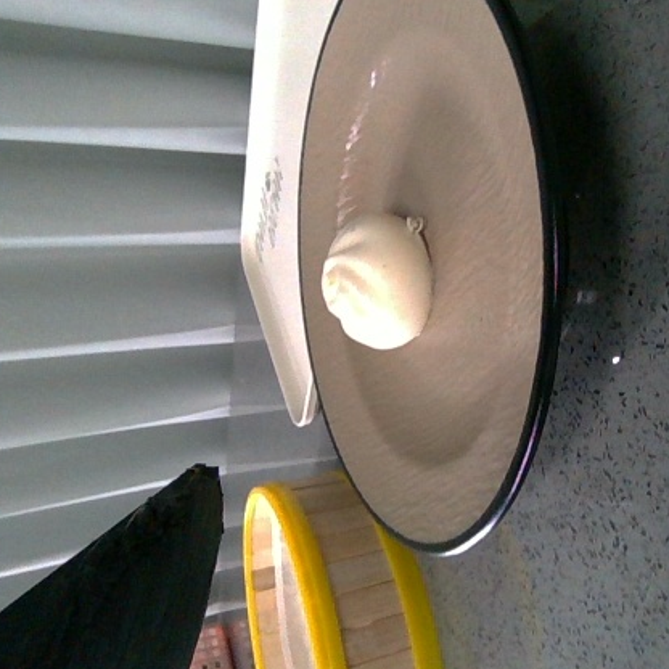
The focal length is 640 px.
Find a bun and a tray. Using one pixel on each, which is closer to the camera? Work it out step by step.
Bun: pixel (377, 283), depth ≈ 25.3 cm
Tray: pixel (272, 188), depth ≈ 58.7 cm
Compare the depths: 25.3 < 58.7
Answer: bun
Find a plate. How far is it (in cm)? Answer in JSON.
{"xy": [446, 140], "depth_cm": 24.5}
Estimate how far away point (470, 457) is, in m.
0.215
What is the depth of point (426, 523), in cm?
23.4
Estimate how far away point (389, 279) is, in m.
0.252
